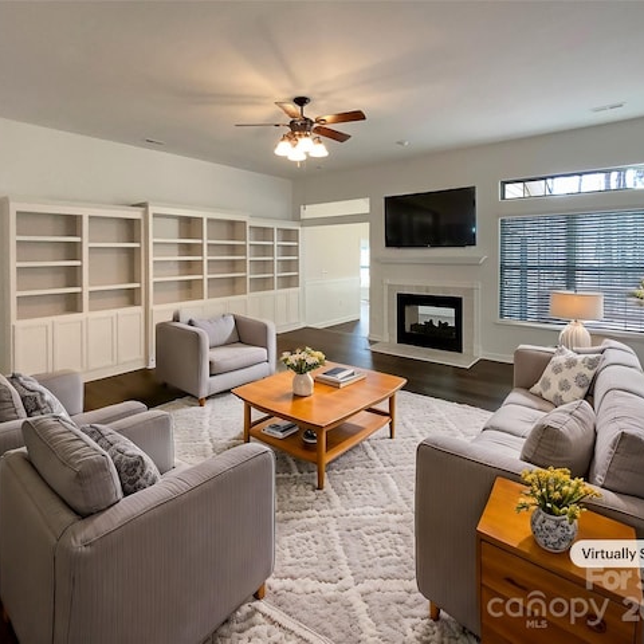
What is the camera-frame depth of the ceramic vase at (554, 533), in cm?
128.0
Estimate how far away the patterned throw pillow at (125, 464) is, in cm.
161.9
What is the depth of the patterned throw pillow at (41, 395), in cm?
234.0
